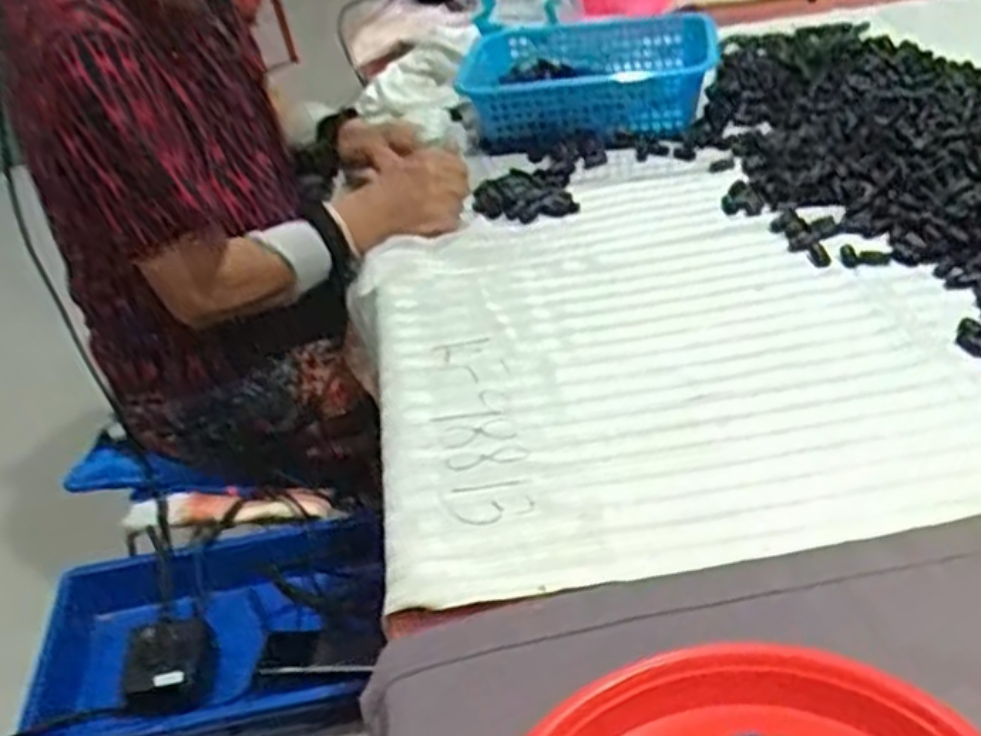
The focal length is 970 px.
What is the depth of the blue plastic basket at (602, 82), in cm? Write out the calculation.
Edge pixels: (455, 89), (717, 65)
Actual span ≈ 32.2 cm
Span in pixels = √((717 - 455)² + (89 - 65)²) = 263 px
Depth = focal length × actual span / span in pixels = 970 × 32.2 / 263 = 118.8 cm
